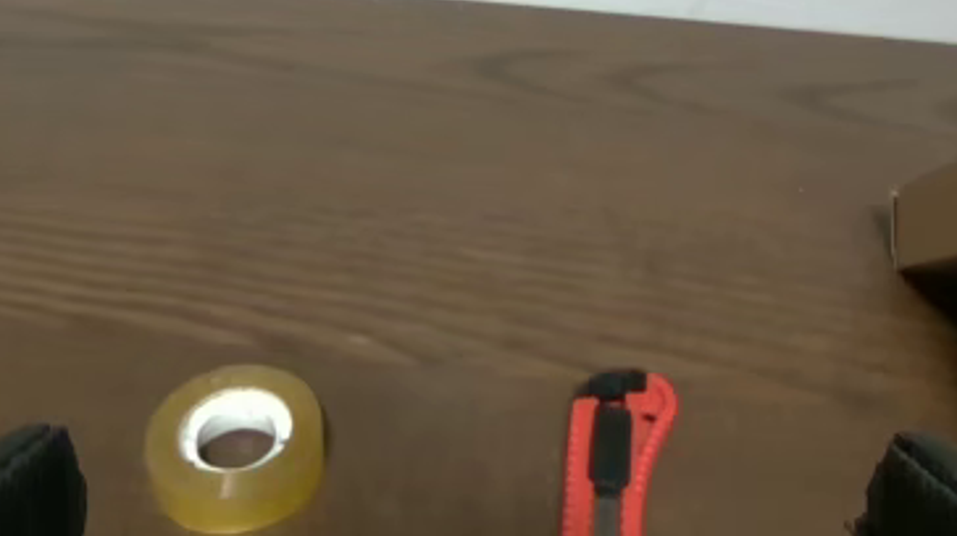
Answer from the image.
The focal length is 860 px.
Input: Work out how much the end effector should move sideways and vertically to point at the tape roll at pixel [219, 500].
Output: left by 3.0 inches / down by 5.2 inches
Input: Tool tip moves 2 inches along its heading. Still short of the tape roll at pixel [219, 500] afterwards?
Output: yes
